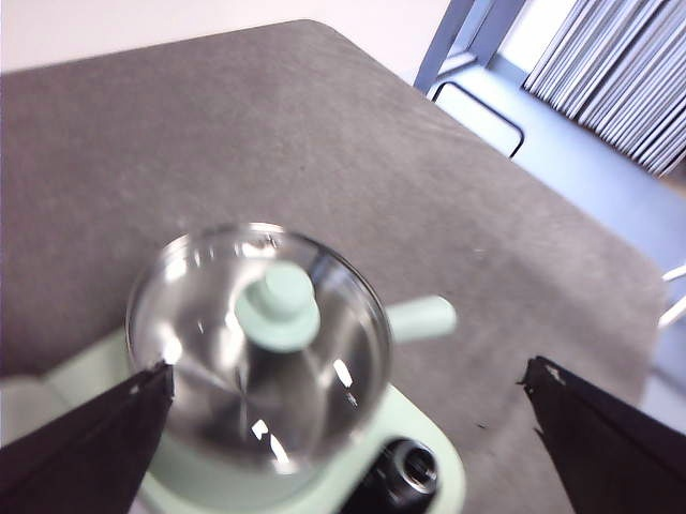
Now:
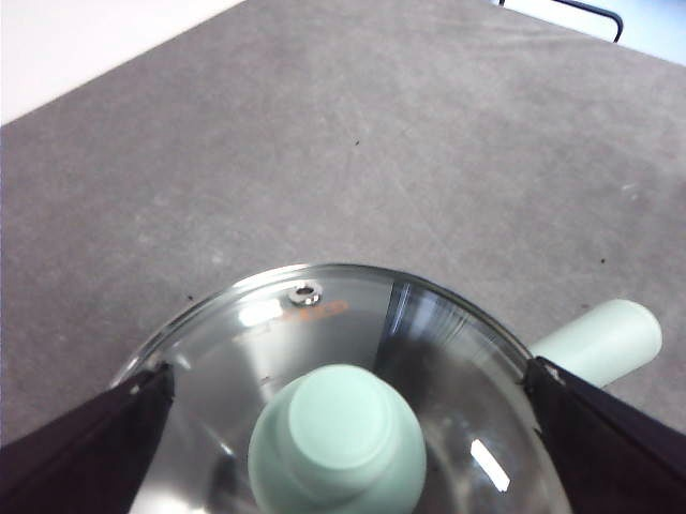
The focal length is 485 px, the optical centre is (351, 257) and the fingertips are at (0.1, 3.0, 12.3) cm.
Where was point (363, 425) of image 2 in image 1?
[300, 291]
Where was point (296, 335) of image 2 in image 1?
[256, 267]
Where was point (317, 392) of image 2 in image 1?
[280, 275]
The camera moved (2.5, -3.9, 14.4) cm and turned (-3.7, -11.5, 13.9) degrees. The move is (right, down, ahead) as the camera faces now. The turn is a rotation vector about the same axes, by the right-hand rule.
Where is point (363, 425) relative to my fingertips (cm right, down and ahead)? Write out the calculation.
Same point in image 1: (300, 291)
Lens distortion: small
Corrected for the turn = (300, 291) rotated by (3.7, 11.5, -13.9) degrees = (403, 259)
Shift in y = 259 - 425 = -166 px
Pixels from centre = 259 - 257 = 2 px
Depth = (focal length × move down - pixels from centre × move ahead) / shift = (485 × (-3.9) - 2 × 14.4) / (-166) = (-1891.5 - 28.8) / (-166) = -1920.3 / (-166) = 11.6 cm
Right of the camera = (x - centre x) × depth / focal length = (363 - 351) × 11.6 / 485 = 0.3 cm
Down from the camera = (y - centre y) × depth / focal length = (425 - 257) × 11.6 / 485 = 4.0 cm
Offset = (right, down, depth) - fingertips = (0.3, 4.0, 11.6) - (0.1, 3.0, 12.3) = (0.2, 1.0, -0.7) cm
If I closed now, would that point be between the fingertips? yes
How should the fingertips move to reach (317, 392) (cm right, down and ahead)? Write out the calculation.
Same point in image 1: (280, 275)
Lens distortion: small
Corrected for the turn = (280, 275) rotated by (3.7, 11.5, -13.9) degrees = (380, 249)
Shift in y = 249 - 392 = -143 px
Pixels from centre = 249 - 257 = -8 px
Depth = (focal length × move down - pixels from centre × move ahead) / shift = (485 × (-3.9) - (-8) × 14.4) / (-143) = (-1891.5 - (-115.2)) / (-143) = -1776.3 / (-143) = 12.4 cm
Right of the camera = (x - centre x) × depth / focal length = (317 - 351) × 12.4 / 485 = -0.9 cm
Down from the camera = (y - centre y) × depth / focal length = (392 - 257) × 12.4 / 485 = 3.5 cm
Offset = (right, down, depth) - fingertips = (-0.9, 3.5, 12.4) - (0.1, 3.0, 12.3) = (-1.0, 0.5, 0.1) cm
If I closed now, would that point be between the fingertips? yes
